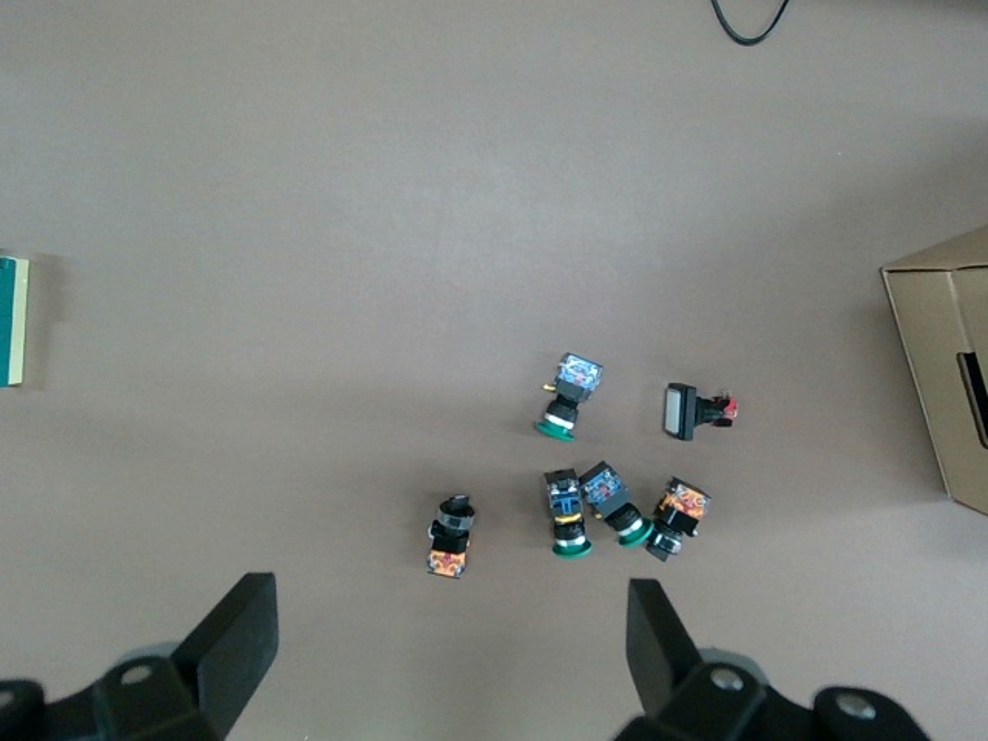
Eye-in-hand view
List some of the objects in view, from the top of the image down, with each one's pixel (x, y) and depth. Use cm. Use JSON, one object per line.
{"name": "teal and yellow block", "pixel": [14, 272], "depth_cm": 54.7}
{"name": "cardboard box", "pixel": [937, 297], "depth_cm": 49.8}
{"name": "small toy figure", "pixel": [578, 377], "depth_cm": 54.8}
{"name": "small toy figure", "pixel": [684, 409], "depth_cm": 55.2}
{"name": "small toy figure", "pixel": [562, 485], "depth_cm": 55.6}
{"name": "small toy figure", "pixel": [601, 487], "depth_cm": 56.2}
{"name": "small toy figure", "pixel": [683, 505], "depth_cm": 56.6}
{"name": "small toy figure", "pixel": [450, 533], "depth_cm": 56.5}

